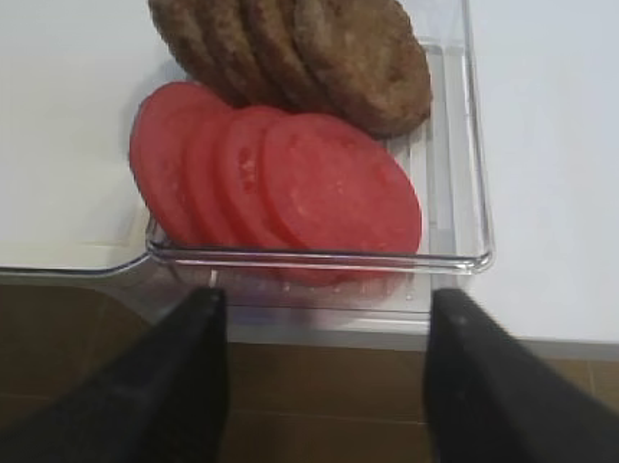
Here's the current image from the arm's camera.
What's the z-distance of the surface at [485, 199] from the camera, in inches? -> Around 11.5 inches.
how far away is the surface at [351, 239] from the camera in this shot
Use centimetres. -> Around 28.4 centimetres.
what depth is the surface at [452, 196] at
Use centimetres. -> Around 33.0 centimetres.
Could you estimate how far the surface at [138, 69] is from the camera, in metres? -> Around 0.383 metres.
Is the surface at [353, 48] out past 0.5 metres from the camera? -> No.
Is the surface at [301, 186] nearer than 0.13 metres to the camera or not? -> No.
